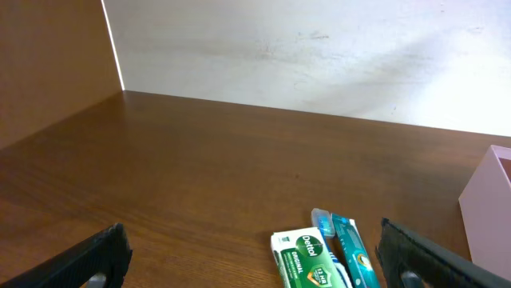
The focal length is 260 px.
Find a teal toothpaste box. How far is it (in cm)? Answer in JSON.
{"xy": [362, 274], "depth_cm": 24.6}
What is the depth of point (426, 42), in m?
0.499
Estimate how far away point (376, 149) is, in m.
0.486
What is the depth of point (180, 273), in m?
0.267
